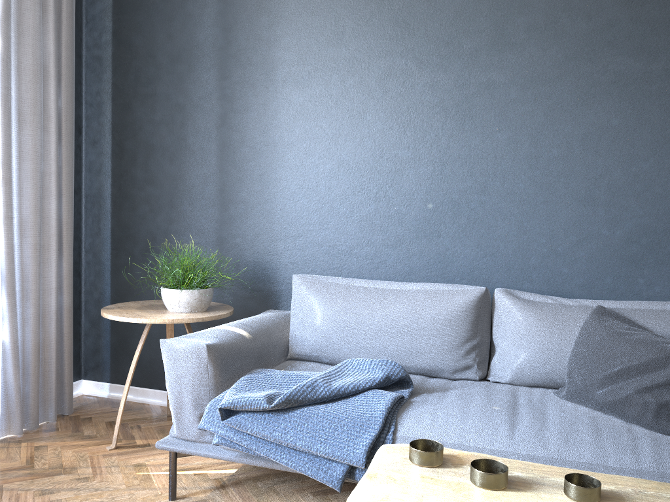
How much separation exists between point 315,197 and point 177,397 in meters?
1.21

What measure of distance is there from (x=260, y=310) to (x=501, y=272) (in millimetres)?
1209

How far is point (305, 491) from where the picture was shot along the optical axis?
2231mm

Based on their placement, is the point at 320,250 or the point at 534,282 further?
the point at 320,250

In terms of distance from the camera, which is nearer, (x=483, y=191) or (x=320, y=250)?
(x=483, y=191)

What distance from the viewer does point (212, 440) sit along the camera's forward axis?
2081mm

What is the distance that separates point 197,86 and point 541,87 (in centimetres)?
170

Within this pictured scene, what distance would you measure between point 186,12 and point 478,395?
2389mm

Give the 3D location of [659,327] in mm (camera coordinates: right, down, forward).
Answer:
(1176, 243, 2104)

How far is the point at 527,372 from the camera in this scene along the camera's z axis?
2.22 m

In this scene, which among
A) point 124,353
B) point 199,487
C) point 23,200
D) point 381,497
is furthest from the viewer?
point 124,353

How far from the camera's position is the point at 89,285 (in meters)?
3.30

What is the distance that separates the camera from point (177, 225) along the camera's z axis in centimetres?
311

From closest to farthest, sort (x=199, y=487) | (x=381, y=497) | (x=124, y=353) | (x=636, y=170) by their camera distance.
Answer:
(x=381, y=497) → (x=199, y=487) → (x=636, y=170) → (x=124, y=353)

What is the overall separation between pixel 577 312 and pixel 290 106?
1.64 metres

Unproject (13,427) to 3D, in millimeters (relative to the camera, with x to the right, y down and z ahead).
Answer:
(-1483, 770, 2675)

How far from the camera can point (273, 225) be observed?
116 inches

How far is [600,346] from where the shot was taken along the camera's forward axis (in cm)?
200

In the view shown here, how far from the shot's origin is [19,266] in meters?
2.69

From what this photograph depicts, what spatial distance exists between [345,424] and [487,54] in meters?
1.73

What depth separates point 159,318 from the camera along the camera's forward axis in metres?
2.43

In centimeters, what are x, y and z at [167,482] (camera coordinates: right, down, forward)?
(-65, 87, 226)

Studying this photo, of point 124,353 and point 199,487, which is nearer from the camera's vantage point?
point 199,487
